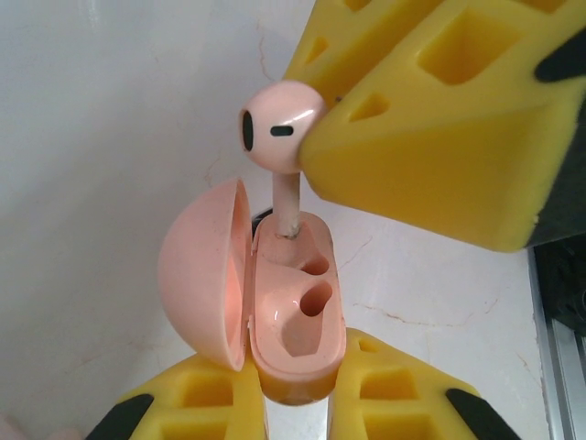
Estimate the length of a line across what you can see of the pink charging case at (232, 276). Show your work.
Actual size ~ 4.3 cm
Edge pixels: (163, 242), (346, 333)
Apparent size = sqrt((346 - 163)**2 + (333 - 242)**2) = 204 px
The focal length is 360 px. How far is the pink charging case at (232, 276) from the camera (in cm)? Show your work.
Distance from the camera = focal length * actual size / apparent size = 360 * 4.3 / 204 = 7.6 cm
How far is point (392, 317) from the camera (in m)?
0.224
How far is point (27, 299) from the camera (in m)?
0.152
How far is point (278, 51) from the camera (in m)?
0.355
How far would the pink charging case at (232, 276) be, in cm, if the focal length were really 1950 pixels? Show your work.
Distance from the camera = focal length * actual size / apparent size = 1950 * 4.3 / 204 = 41.1 cm
